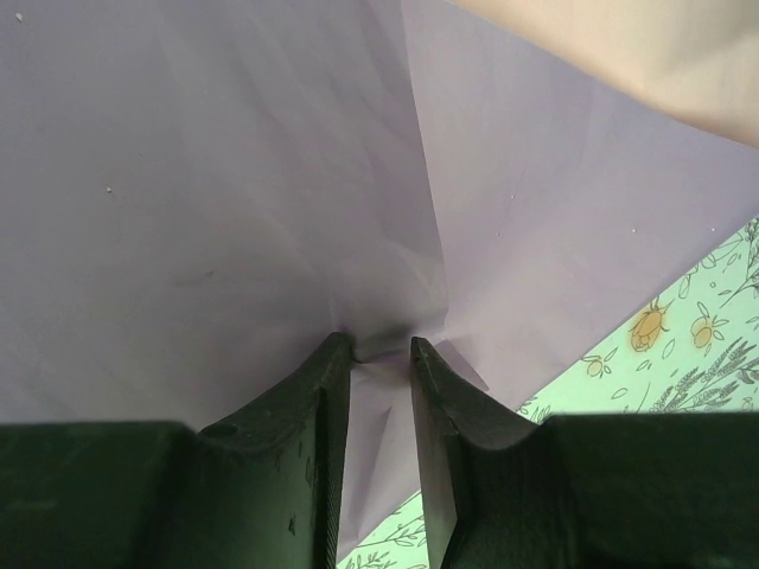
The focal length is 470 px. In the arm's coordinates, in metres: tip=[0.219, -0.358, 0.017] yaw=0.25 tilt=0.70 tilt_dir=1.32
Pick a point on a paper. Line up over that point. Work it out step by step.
Paper: at (314, 162)
Where the gripper would land: (372, 337)
Offset right in the image ~ -0.019 m
Offset up in the image ~ 0.056 m
Image right, in the arm's axes = (cos(yaw), sin(yaw)) = (cos(0.25), sin(0.25)) = (0.969, 0.247)
Image up, in the arm's axes = (-sin(yaw), cos(yaw)) = (-0.247, 0.969)
Move = offset right * image right + offset up * image up = -0.019 * (0.969, 0.247) + 0.056 * (-0.247, 0.969) = (-0.032, 0.050) m
Goal = tip + move = (0.219, -0.358) + (-0.032, 0.050) = (0.187, -0.308) m
Distance to move = sqrt((-0.032)**2 + 0.050**2) = 0.059 m
Lined up already (within 0.02 m)? 0.059 >= 0.02, so no
